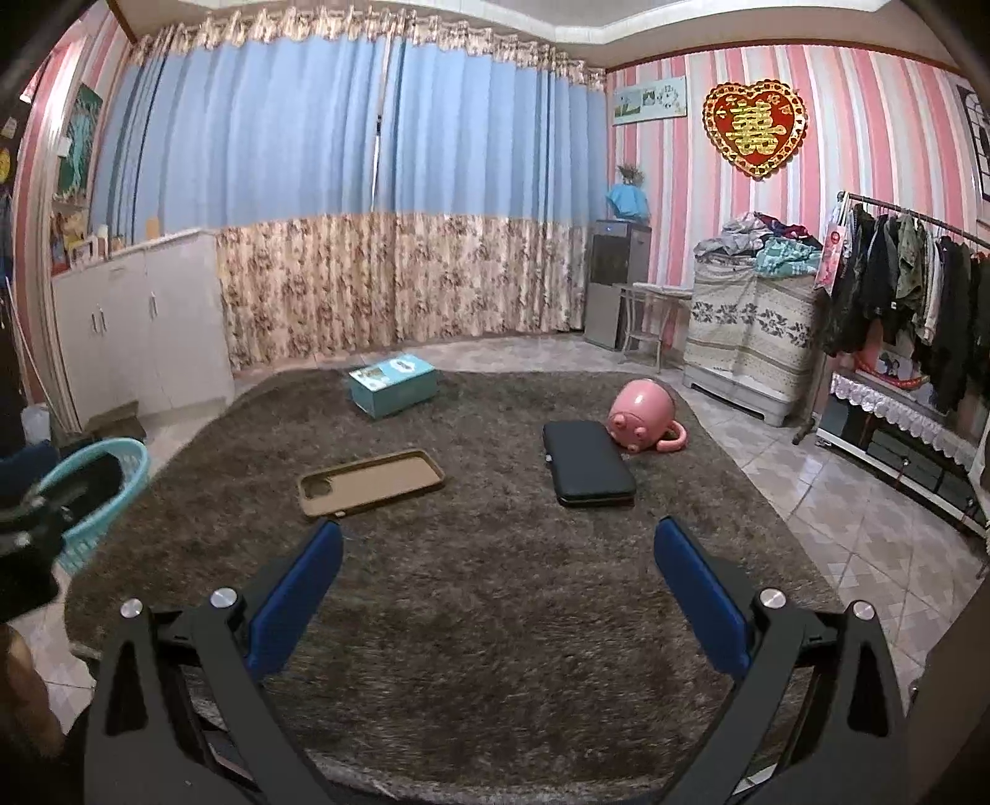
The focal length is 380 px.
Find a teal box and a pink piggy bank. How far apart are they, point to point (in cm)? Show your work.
Teal box: at (387, 387), depth ≈ 49.5 cm
Pink piggy bank: at (641, 417), depth ≈ 43.0 cm
Difference in the image plane ≈ 32.0 cm
Depth difference = 49.5 - 43.0 = 6.5 cm
Straight-line distance = sqrt(difference in the image plane^2 + depth difference^2) = sqrt(32.0^2 + 6.5^2) = 32.7 cm
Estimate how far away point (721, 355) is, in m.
1.888
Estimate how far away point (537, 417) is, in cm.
52.3
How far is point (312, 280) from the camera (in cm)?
211.5
